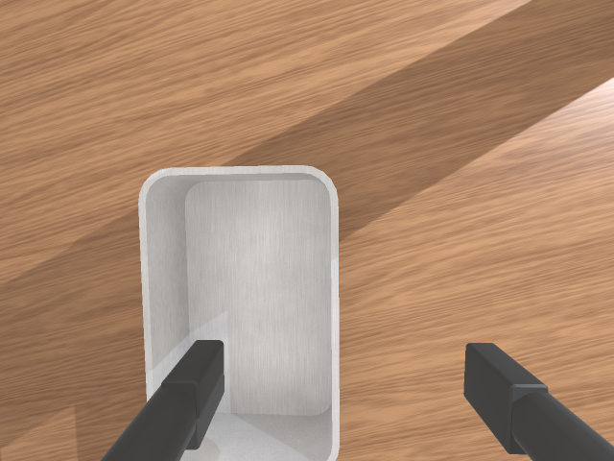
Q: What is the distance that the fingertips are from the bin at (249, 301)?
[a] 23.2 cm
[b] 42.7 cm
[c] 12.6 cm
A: [c]
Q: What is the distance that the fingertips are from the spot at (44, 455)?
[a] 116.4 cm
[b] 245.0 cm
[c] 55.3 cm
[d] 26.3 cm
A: [d]
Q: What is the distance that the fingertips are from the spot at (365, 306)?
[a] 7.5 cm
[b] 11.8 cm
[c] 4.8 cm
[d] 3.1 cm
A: [b]
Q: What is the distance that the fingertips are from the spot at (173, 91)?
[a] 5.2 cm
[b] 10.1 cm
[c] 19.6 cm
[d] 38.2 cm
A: [c]
